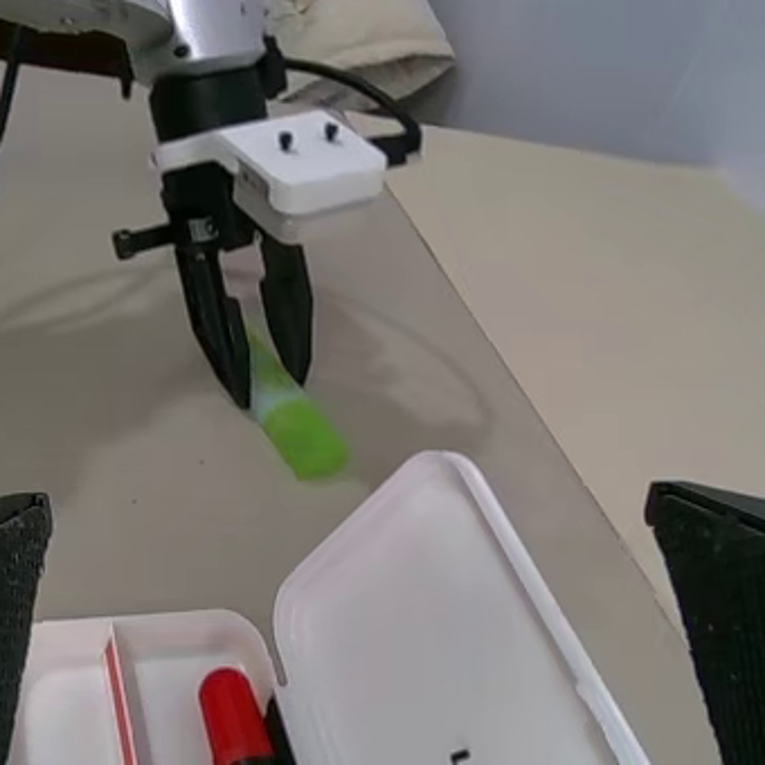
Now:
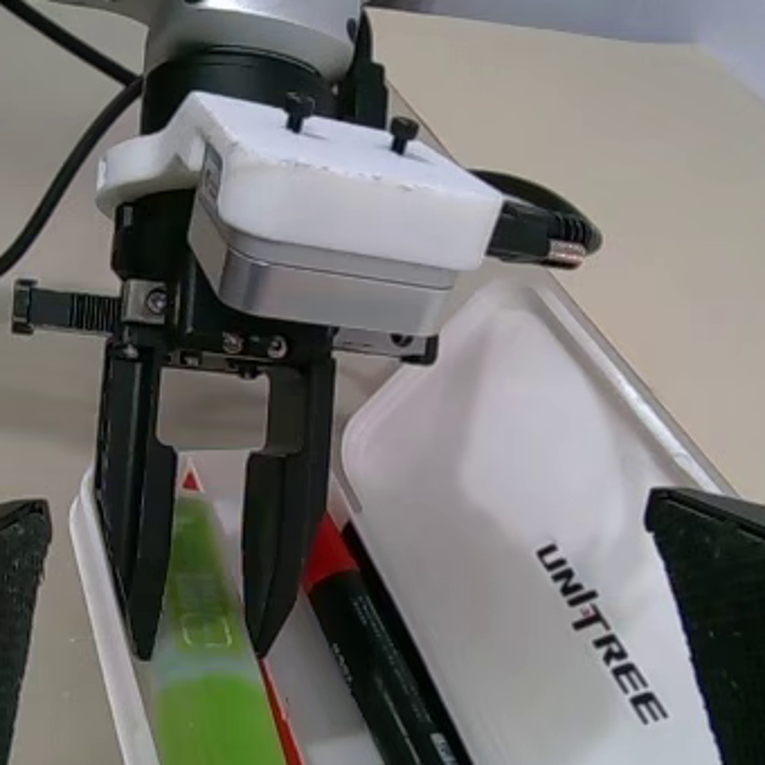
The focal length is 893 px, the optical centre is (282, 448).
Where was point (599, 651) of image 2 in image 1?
out of view
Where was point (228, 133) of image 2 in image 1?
moved
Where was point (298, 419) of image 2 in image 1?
moved
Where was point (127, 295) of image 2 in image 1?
moved
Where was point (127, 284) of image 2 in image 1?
moved
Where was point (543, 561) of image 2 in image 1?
out of view
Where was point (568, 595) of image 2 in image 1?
out of view
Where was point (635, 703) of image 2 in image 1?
out of view
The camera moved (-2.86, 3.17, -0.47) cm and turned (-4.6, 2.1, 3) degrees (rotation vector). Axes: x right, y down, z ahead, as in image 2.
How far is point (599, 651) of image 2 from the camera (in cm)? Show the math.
Same point in image 1: out of view, so can't triangulate
Depth by eye ≈ 22.3 cm
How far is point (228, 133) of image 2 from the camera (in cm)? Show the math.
Same point in image 1: it moved, so can't triangulate
Depth by eye ≈ 12.9 cm
